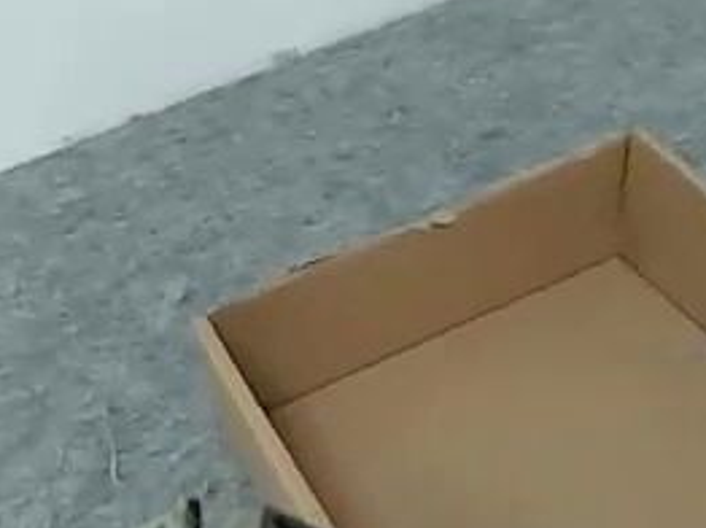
Query: what depth is the spot at pixel [66, 448] at
Result: roughly 13.9 in
Query: The spot at pixel [454, 499] to the spot at pixel [510, 39], how far?
Result: roughly 8.0 in
Query: Looking at this photo, is the spot at pixel [114, 168] farther from the camera than the spot at pixel [454, 499]? Answer yes or no.
Result: yes
Query: From the camera's viewpoint, is the spot at pixel [491, 243] closer in than the spot at pixel [510, 39]? Answer yes or no.
Result: yes
Query: Find the depth of the spot at pixel [675, 491].
Result: roughly 12.4 in
Query: distance camera the spot at pixel [413, 311]
Result: roughly 14.0 in
Query: I want to know how far the spot at pixel [491, 243] is from the spot at pixel [413, 311].
Result: roughly 1.2 in
